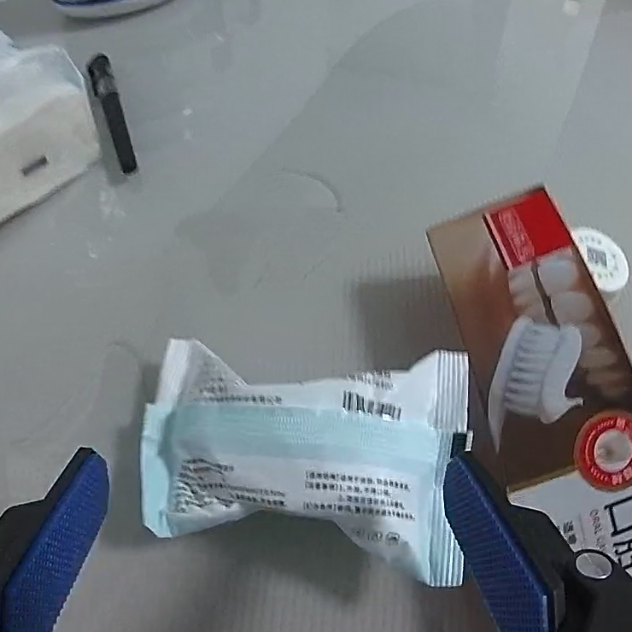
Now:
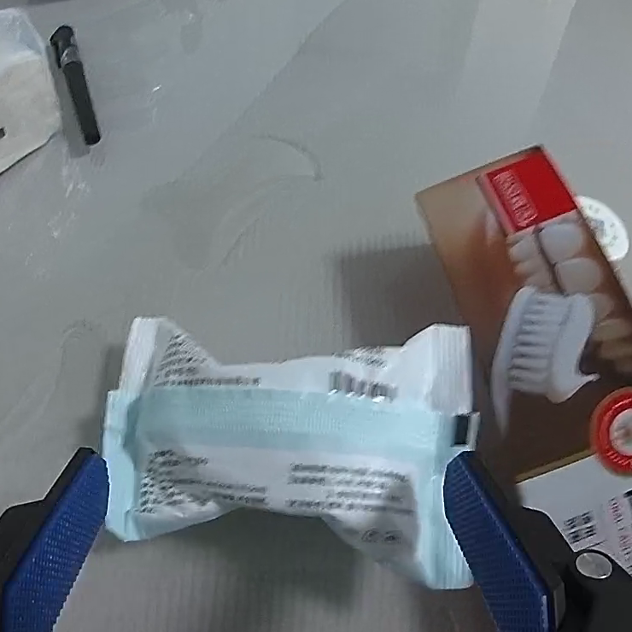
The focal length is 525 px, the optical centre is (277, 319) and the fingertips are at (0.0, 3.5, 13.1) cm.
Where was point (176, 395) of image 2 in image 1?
[208, 410]
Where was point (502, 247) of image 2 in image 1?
[503, 280]
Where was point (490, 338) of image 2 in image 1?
[488, 364]
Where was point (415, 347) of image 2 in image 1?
[420, 371]
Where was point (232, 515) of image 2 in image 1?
[254, 516]
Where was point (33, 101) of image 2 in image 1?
[74, 131]
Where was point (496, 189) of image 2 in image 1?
[499, 227]
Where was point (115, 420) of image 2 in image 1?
[152, 431]
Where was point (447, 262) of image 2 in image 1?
[452, 293]
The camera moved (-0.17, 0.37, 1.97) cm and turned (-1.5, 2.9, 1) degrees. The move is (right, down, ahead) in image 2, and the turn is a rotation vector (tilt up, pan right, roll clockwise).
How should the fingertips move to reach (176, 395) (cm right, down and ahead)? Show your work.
Match in image 1: (208, 410)
Lens distortion: small
With the camera's turn undone = (208, 410) rotated by (1.5, -2.9, -1) degrees = (183, 398)
Shift in x = 183 − 176 = 7 px, too small to triangulate
Depth by eye ≈ 13.8 cm
Right of the camera = (x − centre x) × depth ÷ focal length = (176 − 277) × 13.8 ÷ 525 = -2.7 cm
Down from the camera = (y − centre y) × depth ÷ focal length = (395 − 319) × 13.8 ÷ 525 = 2.0 cm
Offset = (right, down, depth) − fingertips = (-2.7, 2.0, 13.8) − (0.0, 3.5, 13.1) = (-2.7, -1.5, 0.7) cm
Would the fingertips close on that exact spot? maybe
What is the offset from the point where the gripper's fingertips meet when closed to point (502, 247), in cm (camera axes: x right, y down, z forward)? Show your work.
Match in image 1: (503, 280)
Lens distortion: large, but it has little effect on this depth
With the camera's turn undone = (503, 280) rotated by (1.5, -2.9, -1) degrees = (472, 263)
Shift in x = 472 − 502 = -30 px
Pixels from centre = 472 − 277 = 195 px
Depth = (focal length × move right − pixels from centre × move ahead) ÷ shift = (525 × (-0.17) − 195 × 1.97) ÷ (-30) = (-89.25 − 384.15) ÷ (-30) = -473.4 ÷ (-30) = 15.8 cm
Right of the camera ≈ 7.3 cm
Down from the camera ≈ -2.3 cm
Offset = (right, down, depth) − fingertips = (7.3, -2.3, 15.8) − (0.0, 3.5, 13.1) = (7.3, -5.8, 2.7) cm
Would the fingertips close on that exact spot? no
